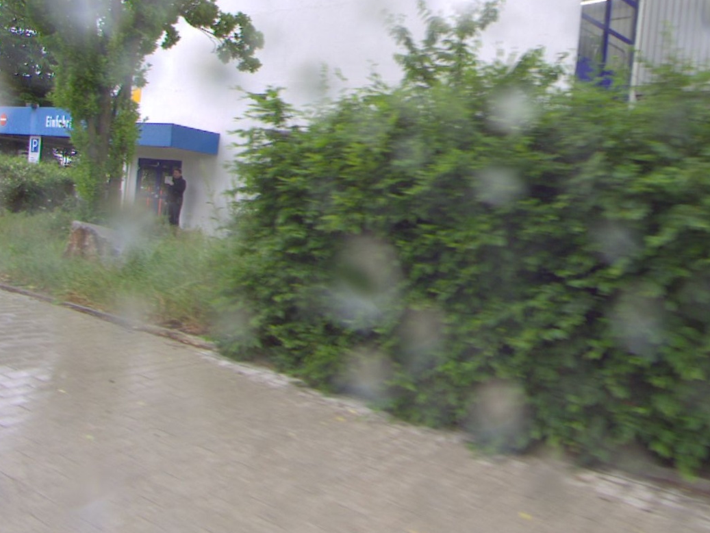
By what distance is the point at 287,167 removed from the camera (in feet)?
18.7

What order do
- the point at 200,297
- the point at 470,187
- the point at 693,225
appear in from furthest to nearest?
the point at 200,297
the point at 470,187
the point at 693,225

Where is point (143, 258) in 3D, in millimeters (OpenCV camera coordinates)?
(-2513, -99, 8583)

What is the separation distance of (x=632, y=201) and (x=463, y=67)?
168 centimetres

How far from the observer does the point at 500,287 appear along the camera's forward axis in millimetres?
4610

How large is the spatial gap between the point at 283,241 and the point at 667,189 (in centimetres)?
298

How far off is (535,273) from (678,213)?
40.3 inches

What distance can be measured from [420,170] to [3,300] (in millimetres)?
5368

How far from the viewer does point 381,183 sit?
5.04 meters

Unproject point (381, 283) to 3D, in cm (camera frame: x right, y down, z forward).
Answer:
(21, 12, 503)

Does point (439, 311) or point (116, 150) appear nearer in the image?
point (439, 311)

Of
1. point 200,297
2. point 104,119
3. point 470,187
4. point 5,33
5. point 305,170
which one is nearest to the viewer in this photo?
point 470,187

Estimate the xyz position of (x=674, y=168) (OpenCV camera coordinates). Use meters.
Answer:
(2.15, -0.63, 4.28)

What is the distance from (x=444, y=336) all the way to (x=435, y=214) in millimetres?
867

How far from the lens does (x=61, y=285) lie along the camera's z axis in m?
8.38

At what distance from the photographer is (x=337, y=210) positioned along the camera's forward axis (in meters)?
5.43

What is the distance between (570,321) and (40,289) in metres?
6.76

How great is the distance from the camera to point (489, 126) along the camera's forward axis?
4.91m

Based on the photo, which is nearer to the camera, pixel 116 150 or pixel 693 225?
pixel 693 225

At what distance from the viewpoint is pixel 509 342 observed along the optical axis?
4404 millimetres

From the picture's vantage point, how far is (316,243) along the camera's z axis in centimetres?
551

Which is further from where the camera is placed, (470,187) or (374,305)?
(374,305)

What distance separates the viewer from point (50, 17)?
38.0ft
